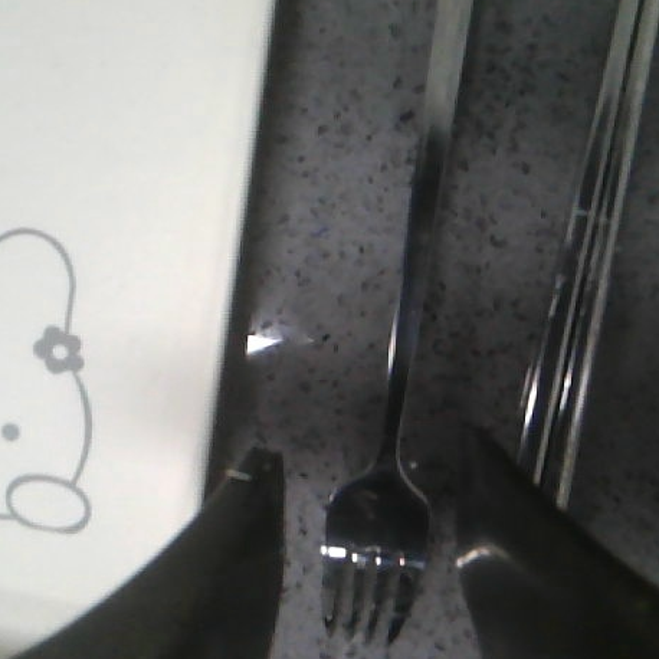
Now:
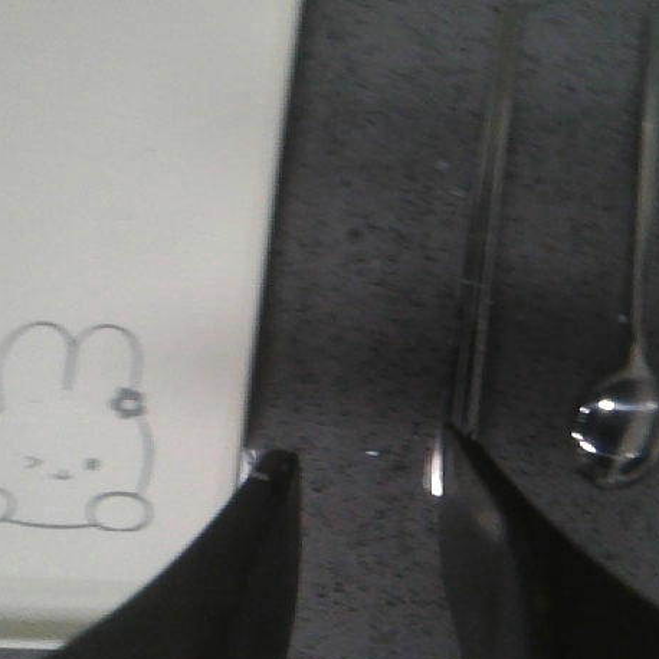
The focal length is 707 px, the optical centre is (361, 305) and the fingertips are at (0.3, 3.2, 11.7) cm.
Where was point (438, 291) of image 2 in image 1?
[532, 223]
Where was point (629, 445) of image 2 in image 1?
out of view
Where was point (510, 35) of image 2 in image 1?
out of view
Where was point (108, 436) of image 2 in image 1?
[32, 395]
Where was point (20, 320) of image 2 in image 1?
out of view
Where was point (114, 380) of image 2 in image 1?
[40, 315]
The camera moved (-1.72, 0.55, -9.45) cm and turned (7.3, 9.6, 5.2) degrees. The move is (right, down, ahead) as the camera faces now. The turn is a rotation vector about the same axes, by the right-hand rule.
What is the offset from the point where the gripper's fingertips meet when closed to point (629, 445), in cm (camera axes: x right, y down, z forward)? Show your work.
In image 1: out of view, so can't triangulate
Estimated depth ~ 26.9 cm
Right of the camera = (x - centre x) * depth / focal length = (629 - 361) * 26.9 / 707 = 10.2 cm
Down from the camera = (y - centre y) * depth / focal length = (445 - 305) * 26.9 / 707 = 5.3 cm
Offset = (right, down, depth) - fingertips = (10.2, 5.3, 26.9) - (0.3, 3.2, 11.7) = (9.9, 2.1, 15.2) cm
Between the fingers? no
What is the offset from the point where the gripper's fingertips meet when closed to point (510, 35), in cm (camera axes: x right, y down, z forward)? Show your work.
In image 1: out of view, so can't triangulate
Estimated depth ~ 27.0 cm
Right of the camera = (x - centre x) * depth / focal length = (510 - 361) * 27.0 / 707 = 5.7 cm
Down from the camera = (y - centre y) * depth / focal length = (35 - 305) * 27.0 / 707 = -10.3 cm
Offset = (right, down, depth) - fingertips = (5.7, -10.3, 27.0) - (0.3, 3.2, 11.7) = (5.4, -13.5, 15.3) cm
Between the fingers? no
